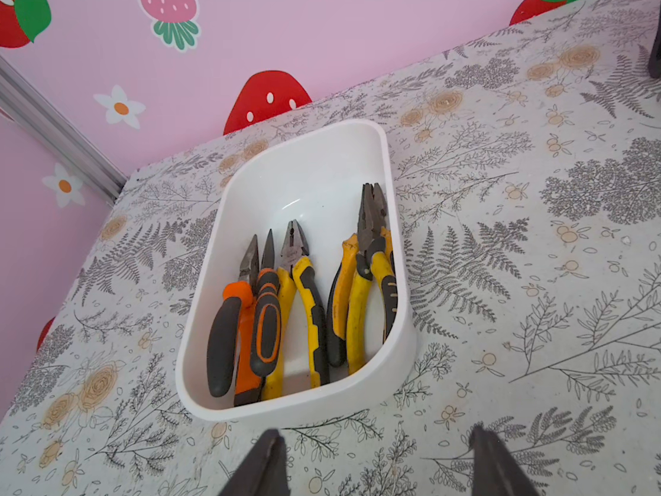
Prompt: how far forward must the claw go to be level with the storage box @ 309,171
Roughly is fine. Tell me briefly.
Response: 311 mm or so.

Prompt: distance left right from fingers to the storage box @ 309,171? Roughly is fine. Tell me briefly.
Response: Should be 80 mm to the left.

